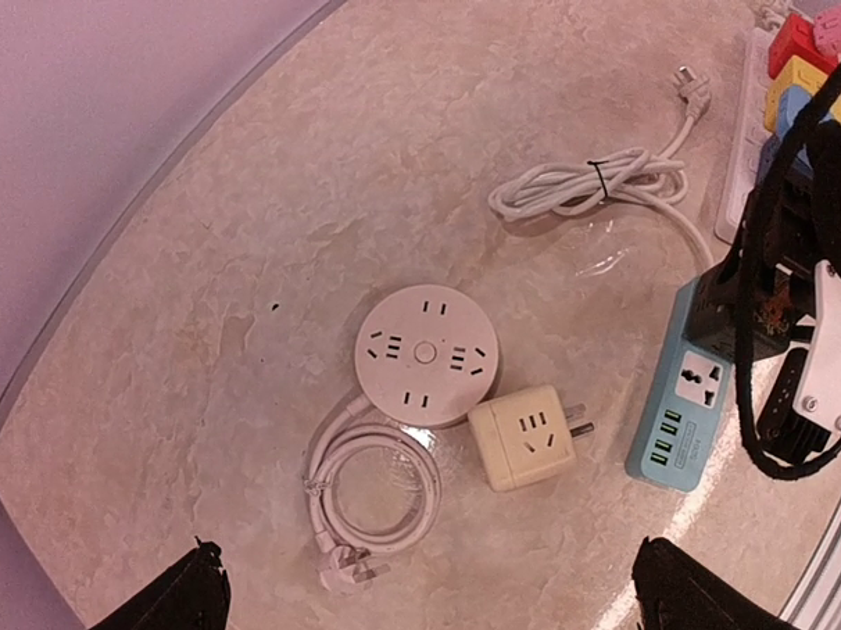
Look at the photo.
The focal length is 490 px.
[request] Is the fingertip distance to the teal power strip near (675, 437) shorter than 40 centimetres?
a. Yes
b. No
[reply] a. Yes
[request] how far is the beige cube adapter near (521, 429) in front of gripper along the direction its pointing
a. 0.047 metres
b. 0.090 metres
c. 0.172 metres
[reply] c. 0.172 metres
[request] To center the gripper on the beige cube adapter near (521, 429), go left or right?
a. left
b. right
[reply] b. right
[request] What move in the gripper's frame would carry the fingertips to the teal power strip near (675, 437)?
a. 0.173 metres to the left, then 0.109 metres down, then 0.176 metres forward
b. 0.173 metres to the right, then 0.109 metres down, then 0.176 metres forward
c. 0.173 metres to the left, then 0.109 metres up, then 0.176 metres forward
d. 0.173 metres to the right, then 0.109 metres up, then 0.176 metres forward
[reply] b. 0.173 metres to the right, then 0.109 metres down, then 0.176 metres forward
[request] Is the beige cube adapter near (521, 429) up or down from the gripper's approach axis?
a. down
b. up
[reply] a. down
